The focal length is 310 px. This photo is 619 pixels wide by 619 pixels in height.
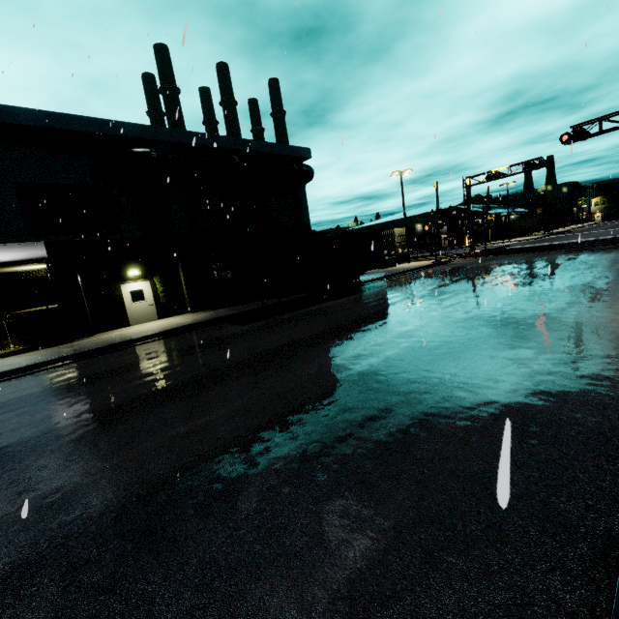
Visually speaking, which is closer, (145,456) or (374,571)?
(374,571)

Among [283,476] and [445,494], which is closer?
[445,494]

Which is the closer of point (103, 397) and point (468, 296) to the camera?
point (103, 397)

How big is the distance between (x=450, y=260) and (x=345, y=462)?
104ft

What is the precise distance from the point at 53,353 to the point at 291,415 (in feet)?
42.1

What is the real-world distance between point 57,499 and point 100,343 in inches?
440

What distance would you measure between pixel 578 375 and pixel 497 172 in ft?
120

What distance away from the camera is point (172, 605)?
2.54 meters

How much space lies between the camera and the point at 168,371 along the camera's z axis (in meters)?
8.90

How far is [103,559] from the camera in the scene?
3.07m

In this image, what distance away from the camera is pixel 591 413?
13.8 ft

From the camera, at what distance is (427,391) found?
5.49m

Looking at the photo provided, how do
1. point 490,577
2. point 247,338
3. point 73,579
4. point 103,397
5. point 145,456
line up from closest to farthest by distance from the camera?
point 490,577 → point 73,579 → point 145,456 → point 103,397 → point 247,338

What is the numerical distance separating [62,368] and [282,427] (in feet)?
34.4

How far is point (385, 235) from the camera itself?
3756 cm

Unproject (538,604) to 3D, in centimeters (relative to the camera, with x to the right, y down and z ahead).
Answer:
(162, 208, 219)

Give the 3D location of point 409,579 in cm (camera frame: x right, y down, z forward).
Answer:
(80, 216, 247)

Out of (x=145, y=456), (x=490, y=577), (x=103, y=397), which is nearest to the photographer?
(x=490, y=577)

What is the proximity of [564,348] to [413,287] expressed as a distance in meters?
11.8

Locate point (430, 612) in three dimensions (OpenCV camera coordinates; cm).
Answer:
(87, 219, 223)

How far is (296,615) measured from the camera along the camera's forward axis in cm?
234

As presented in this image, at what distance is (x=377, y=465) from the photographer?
381 cm

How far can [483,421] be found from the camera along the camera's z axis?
438 cm
